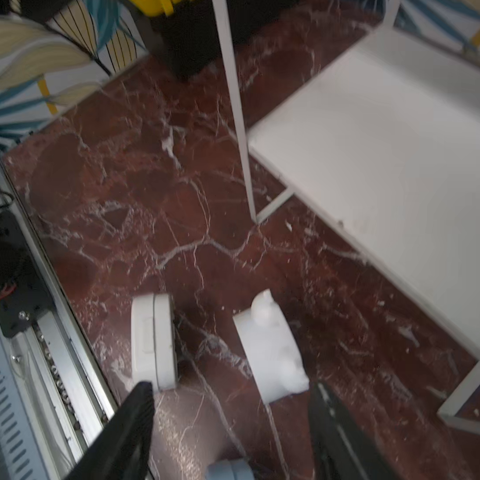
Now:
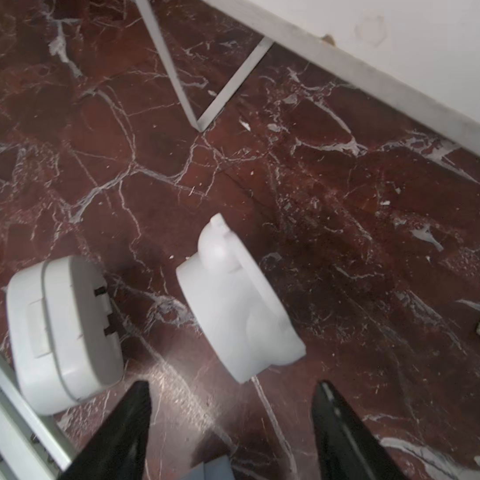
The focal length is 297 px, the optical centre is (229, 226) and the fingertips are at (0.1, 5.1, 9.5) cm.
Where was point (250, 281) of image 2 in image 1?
[284, 336]
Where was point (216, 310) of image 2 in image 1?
[259, 350]
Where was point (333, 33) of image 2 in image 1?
[343, 220]
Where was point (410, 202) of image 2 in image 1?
[399, 306]
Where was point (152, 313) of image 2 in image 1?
[203, 345]
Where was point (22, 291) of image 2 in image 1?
[141, 308]
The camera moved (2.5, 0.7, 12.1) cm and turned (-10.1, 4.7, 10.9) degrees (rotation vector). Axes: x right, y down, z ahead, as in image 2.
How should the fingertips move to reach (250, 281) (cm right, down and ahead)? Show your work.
Match in image 1: (284, 336)
Lens distortion: small, but non-square pixels can throw off triangulation
Estimated depth ≈ 15.8 cm
Right of the camera ≈ 1.2 cm
Down from the camera ≈ 2.7 cm
Offset = (right, down, depth) - fingertips = (1.2, 2.7, 15.8) - (0.1, 5.1, 9.5) = (1.1, -2.4, 6.3) cm
Is that point where the fingertips would close? no
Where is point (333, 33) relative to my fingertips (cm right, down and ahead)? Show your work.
Match in image 1: (343, 220)
Lens distortion: small, but non-square pixels can throw off triangulation
Estimated depth ≈ 10.9 cm
Right of the camera ≈ 3.8 cm
Down from the camera ≈ -6.6 cm
Offset = (right, down, depth) - fingertips = (3.8, -6.6, 10.9) - (0.1, 5.1, 9.5) = (3.7, -11.7, 1.4) cm
Is that point where the fingertips would close? no
